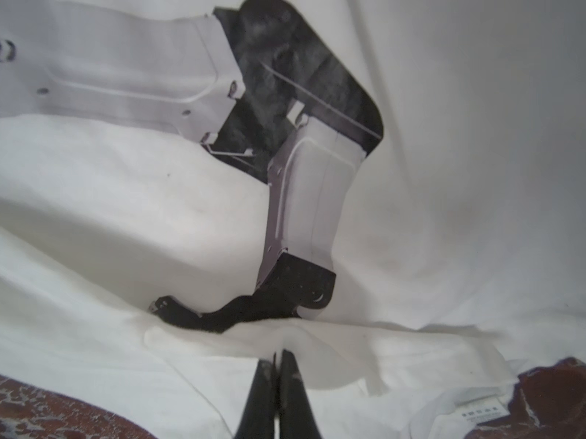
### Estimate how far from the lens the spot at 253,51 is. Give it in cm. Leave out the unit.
10

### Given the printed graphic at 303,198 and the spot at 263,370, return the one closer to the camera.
spot at 263,370

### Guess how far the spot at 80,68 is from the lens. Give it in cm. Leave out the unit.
9

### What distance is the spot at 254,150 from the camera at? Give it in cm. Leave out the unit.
12

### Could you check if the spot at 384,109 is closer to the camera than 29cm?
Yes.

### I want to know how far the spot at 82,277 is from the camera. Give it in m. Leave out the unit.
0.12

